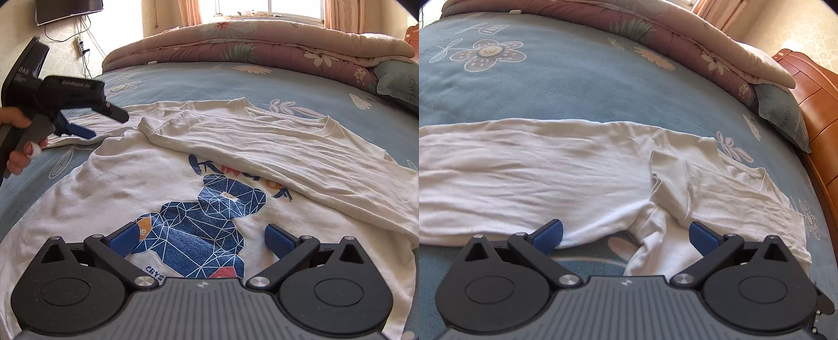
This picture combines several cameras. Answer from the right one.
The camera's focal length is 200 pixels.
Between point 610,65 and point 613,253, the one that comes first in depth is point 613,253.
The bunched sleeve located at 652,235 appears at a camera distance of 0.157 metres.
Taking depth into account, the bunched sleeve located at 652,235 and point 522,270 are 0.116 metres apart.
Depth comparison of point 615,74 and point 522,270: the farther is point 615,74.
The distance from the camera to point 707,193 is 0.229 metres.
